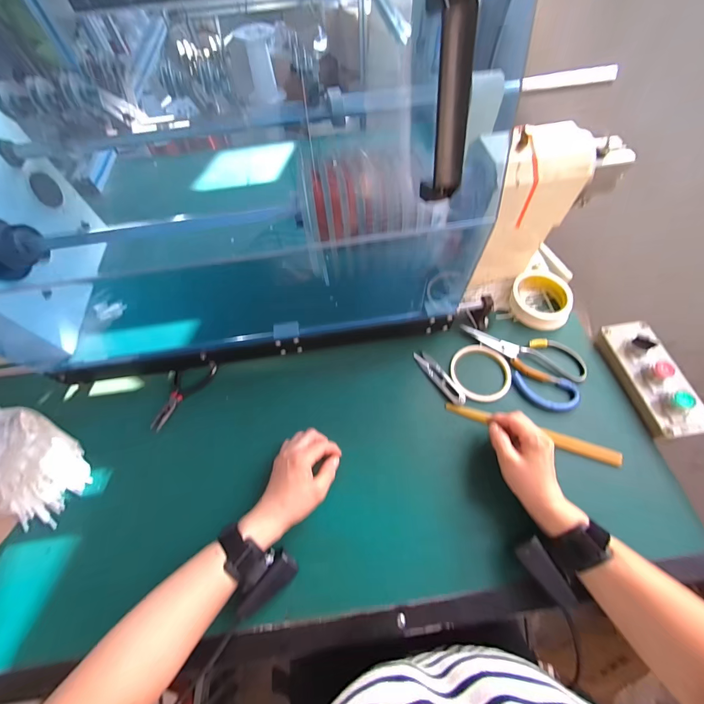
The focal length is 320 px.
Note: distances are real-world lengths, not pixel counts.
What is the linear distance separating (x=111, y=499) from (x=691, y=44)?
1613 millimetres

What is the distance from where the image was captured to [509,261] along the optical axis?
0.540m

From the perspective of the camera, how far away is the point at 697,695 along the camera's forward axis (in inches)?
10.60

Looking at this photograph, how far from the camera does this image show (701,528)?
0.389 metres

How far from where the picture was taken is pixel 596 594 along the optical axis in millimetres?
334

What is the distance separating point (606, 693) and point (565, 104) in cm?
121.9

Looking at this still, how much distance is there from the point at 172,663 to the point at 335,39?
294.0 centimetres

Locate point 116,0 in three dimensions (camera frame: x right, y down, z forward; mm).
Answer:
(-522, -778, 707)

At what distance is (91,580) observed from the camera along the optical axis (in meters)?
0.409

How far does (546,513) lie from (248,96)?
2.595 meters

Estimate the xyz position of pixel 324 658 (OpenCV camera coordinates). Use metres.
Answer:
(-0.045, 0.499, 0.519)

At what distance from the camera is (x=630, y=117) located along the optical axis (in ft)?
3.333

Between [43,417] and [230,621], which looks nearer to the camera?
[230,621]

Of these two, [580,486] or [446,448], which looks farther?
[580,486]

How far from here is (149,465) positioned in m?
0.460

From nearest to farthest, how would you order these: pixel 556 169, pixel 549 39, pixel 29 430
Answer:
1. pixel 556 169
2. pixel 29 430
3. pixel 549 39

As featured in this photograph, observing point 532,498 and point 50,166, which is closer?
point 532,498

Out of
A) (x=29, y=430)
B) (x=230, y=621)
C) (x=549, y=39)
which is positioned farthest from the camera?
(x=549, y=39)

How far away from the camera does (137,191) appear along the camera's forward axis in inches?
30.17

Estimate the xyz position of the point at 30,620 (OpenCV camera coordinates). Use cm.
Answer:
(-37.9, 31.6, 37.7)

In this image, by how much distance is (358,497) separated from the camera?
466 mm

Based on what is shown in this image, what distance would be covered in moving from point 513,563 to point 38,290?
2.543 ft

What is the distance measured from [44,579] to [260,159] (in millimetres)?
841
